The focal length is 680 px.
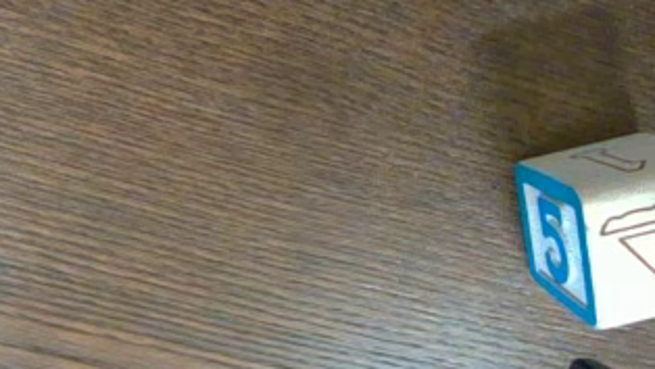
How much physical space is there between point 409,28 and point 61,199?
0.088 m

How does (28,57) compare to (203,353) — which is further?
(203,353)

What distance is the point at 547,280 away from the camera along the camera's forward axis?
0.163m

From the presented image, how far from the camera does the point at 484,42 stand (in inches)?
6.21

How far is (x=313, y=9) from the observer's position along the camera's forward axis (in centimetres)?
15.0

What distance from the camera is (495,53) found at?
0.159 meters

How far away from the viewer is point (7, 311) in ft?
0.507

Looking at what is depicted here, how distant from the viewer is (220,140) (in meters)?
0.153

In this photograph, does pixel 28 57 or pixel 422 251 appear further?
pixel 422 251

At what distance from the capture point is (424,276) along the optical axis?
0.169m

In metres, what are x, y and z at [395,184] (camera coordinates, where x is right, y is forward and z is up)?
(0.015, 0.162, 0.000)

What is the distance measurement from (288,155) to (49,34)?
2.37 inches

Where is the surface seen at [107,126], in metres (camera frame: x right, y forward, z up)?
(-0.050, 0.148, 0.013)

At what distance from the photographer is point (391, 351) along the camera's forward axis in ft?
0.565

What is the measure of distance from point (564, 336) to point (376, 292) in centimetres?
4.9

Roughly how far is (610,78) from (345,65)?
0.061 meters

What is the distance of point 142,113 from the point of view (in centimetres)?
14.9

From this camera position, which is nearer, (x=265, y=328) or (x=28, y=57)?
(x=28, y=57)

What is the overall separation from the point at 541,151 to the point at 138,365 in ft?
0.358

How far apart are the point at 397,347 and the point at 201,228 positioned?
0.187 ft

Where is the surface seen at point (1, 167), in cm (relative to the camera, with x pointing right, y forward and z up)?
(-7.5, 14.7, 0.4)
